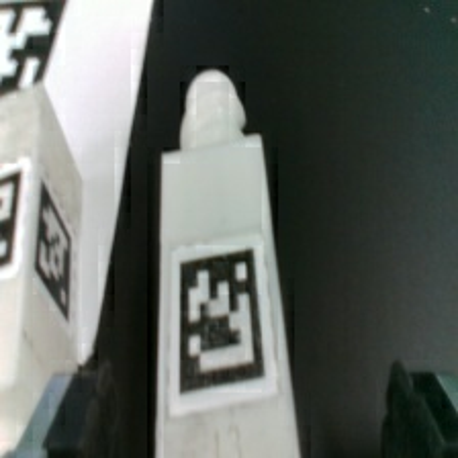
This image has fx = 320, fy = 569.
Verify: width of the blk-and-wht square tag > 3.5cm? (yes/no)
=> No.
